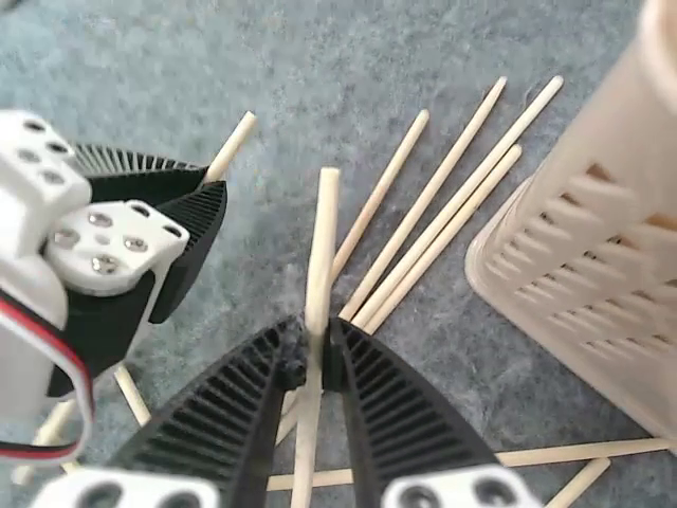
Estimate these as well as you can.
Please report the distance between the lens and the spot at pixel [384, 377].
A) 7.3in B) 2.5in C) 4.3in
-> C
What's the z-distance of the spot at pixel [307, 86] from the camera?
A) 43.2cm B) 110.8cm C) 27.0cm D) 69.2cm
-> C
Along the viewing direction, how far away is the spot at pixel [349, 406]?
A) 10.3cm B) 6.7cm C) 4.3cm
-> A
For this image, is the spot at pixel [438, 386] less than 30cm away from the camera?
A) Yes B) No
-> A
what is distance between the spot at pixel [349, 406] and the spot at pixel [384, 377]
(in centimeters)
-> 1.1cm.
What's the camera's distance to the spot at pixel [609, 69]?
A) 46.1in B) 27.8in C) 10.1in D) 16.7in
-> C
